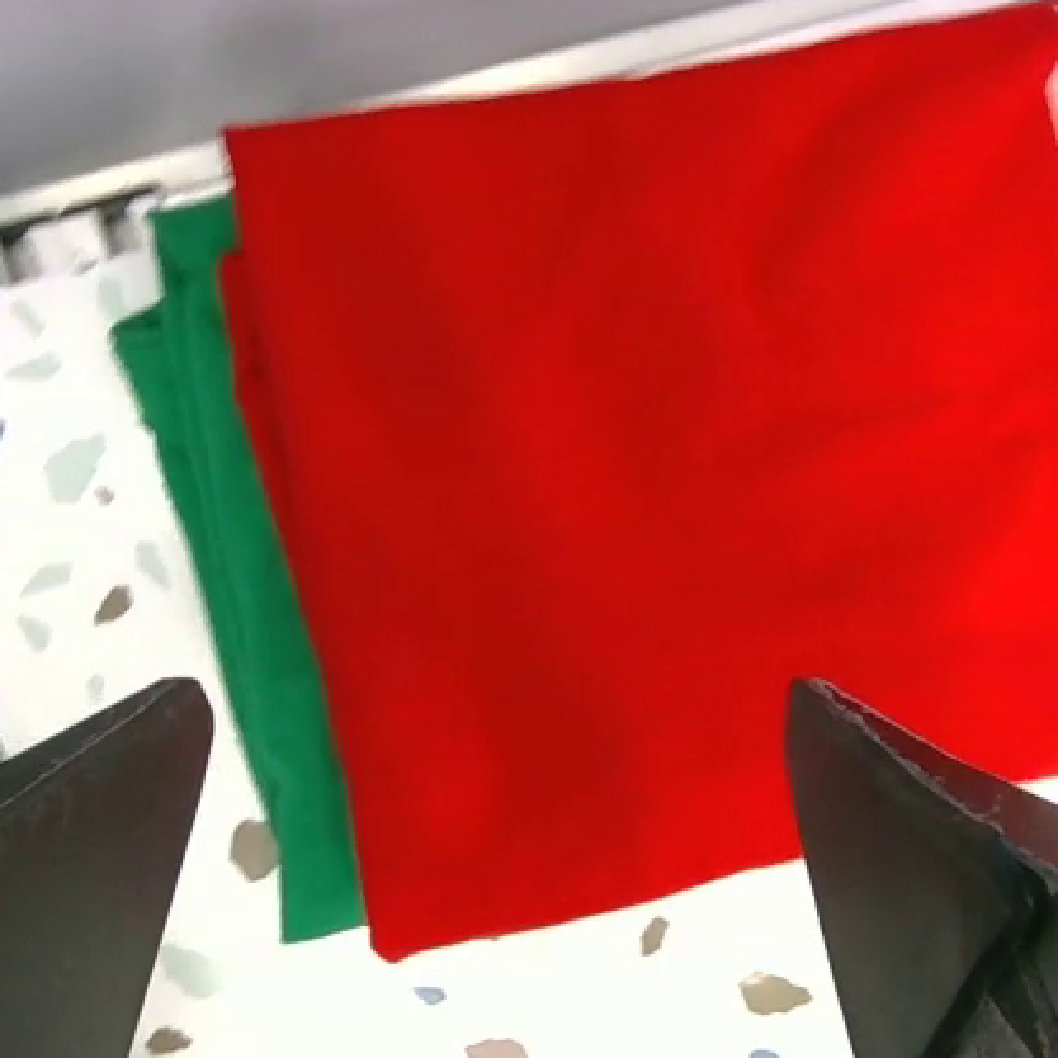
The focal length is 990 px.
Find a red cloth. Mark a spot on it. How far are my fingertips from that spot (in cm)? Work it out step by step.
Where the fingertips would meet: pixel (491, 702), depth ≈ 14.8 cm
Red cloth: pixel (668, 397), depth ≈ 26.3 cm
Forward = object depth - fingertip depth = 26.3 - 14.8 = 11.5 cm
Right of the fingertips ≈ 4.0 cm
Down from the fingertips ≈ -6.2 cm
Straight-line distance = √(forward² + right² + down²) = √(11.5² + 4.0² + (-6.2)²) = 13.7 cm
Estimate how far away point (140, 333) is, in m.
0.259
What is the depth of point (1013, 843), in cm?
8.6
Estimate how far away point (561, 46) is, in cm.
29.1
